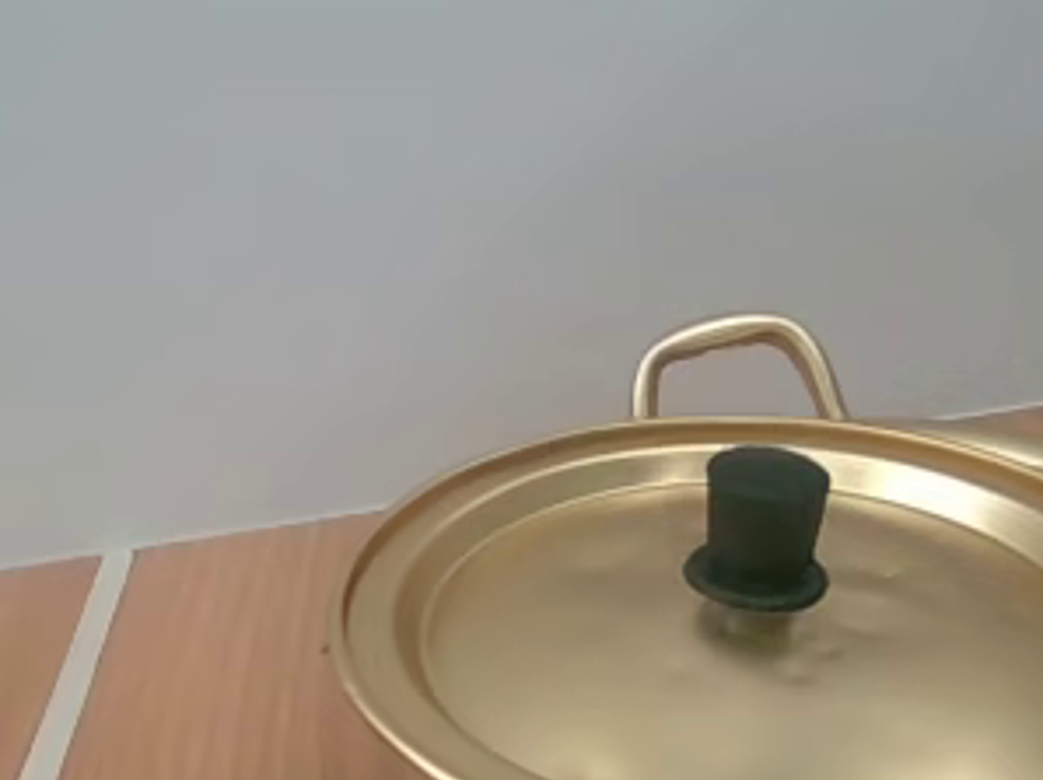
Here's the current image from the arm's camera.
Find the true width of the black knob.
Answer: 0.021 m
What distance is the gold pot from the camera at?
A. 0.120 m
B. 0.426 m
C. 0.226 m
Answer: C. 0.226 m
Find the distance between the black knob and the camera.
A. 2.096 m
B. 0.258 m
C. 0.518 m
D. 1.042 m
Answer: B. 0.258 m
